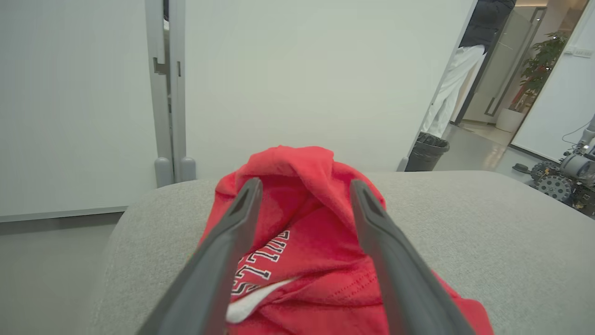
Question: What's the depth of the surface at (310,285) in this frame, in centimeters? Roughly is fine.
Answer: Roughly 15 cm.

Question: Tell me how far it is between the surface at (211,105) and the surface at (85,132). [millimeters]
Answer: Roughly 315 mm.

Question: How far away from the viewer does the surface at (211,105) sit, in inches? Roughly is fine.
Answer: Roughly 25 in.

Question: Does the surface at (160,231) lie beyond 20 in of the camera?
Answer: Nope.

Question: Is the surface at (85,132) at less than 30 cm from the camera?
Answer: Nope.

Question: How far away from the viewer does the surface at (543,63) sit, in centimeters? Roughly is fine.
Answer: Roughly 296 cm.

